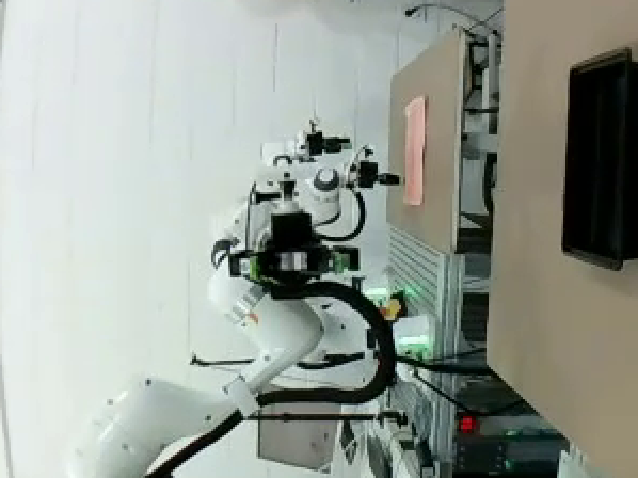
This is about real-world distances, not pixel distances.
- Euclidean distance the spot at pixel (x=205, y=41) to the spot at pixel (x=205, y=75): 16 centimetres.
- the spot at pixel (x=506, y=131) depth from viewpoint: 103 centimetres.
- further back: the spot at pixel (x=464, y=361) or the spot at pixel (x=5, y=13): The spot at pixel (x=5, y=13).
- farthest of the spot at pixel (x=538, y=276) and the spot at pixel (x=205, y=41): The spot at pixel (x=205, y=41).
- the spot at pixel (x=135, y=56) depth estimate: 332 centimetres.
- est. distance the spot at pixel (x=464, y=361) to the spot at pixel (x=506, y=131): 108 centimetres.
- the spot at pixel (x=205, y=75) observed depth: 338 centimetres.
